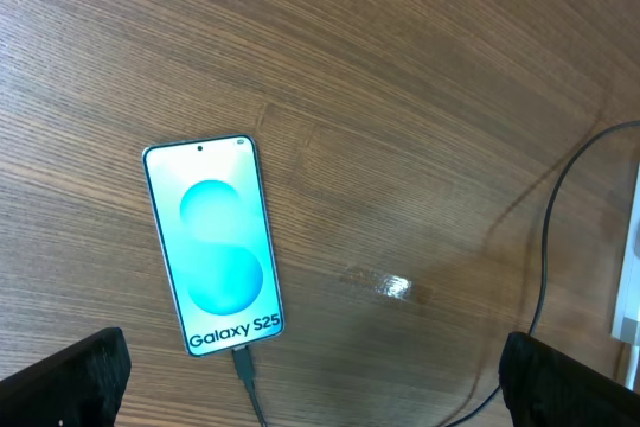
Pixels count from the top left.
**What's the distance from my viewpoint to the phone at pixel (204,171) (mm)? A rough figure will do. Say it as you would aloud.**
Two hundred forty-seven millimetres.

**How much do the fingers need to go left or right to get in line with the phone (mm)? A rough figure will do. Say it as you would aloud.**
Left: seventy-five millimetres.

